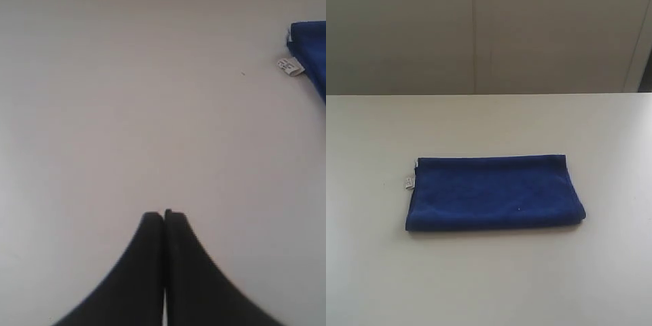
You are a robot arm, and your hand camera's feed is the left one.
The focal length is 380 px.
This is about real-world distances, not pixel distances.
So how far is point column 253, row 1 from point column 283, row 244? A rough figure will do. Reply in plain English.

0.37 metres or so.

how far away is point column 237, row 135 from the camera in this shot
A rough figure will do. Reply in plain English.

Approximately 0.32 metres.

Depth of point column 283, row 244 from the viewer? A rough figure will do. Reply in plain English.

Somewhere near 0.25 metres.

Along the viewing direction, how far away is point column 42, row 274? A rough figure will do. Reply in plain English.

About 0.23 metres.

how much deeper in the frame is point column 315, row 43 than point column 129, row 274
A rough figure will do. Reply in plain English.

Something like 0.30 metres.

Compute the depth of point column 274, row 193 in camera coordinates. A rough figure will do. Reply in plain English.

The depth is 0.28 metres.

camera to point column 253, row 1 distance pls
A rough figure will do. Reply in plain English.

It's about 0.50 metres away.

